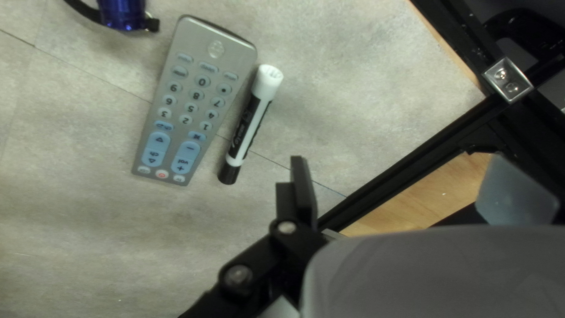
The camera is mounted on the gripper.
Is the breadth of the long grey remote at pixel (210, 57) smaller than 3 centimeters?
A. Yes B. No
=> B. No
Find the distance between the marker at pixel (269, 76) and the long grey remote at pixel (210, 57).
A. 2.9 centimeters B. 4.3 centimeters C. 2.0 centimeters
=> B. 4.3 centimeters
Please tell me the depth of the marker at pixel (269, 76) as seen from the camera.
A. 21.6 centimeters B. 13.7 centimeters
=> A. 21.6 centimeters
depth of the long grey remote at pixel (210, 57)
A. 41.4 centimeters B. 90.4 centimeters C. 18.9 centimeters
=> C. 18.9 centimeters
